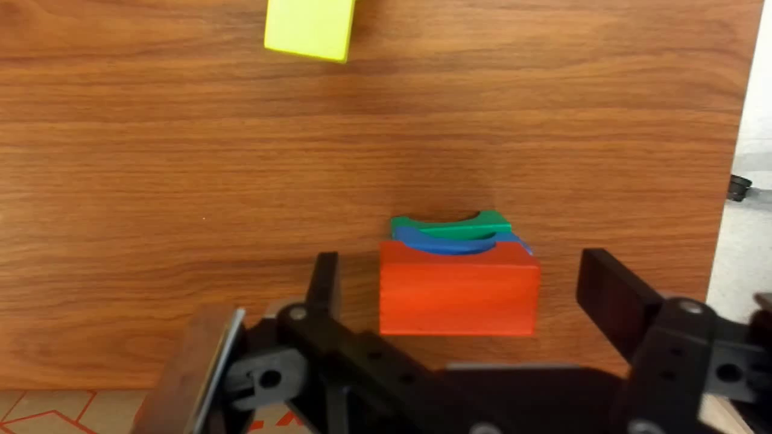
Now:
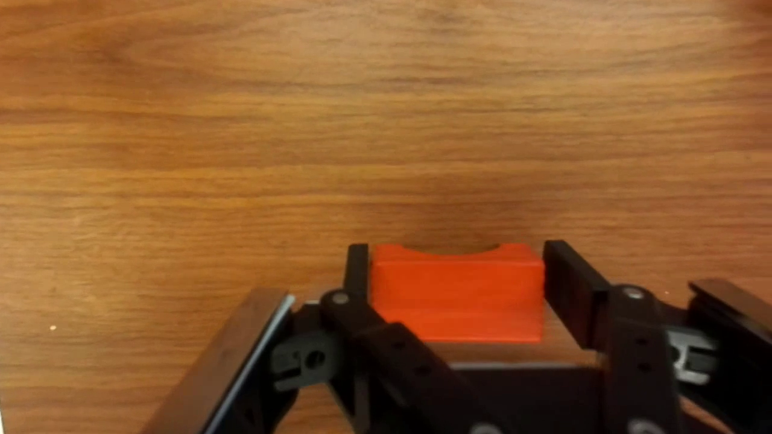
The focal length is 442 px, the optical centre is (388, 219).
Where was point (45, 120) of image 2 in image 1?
out of view
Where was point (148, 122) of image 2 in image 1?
out of view
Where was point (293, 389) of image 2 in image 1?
on the gripper
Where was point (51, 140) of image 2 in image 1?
out of view
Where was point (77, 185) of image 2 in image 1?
out of view
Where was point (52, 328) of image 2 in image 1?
out of view
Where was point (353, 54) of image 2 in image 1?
out of view
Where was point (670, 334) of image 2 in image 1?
on the gripper
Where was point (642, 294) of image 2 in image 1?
on the gripper
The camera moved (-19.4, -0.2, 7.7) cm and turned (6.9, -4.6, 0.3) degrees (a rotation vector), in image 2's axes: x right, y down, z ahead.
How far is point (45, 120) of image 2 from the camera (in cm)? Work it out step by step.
In image 1: out of view, so can't triangulate
Depth by eye ~ 19.7 cm
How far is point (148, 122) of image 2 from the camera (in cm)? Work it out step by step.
In image 1: out of view, so can't triangulate
Depth by eye ~ 19.4 cm
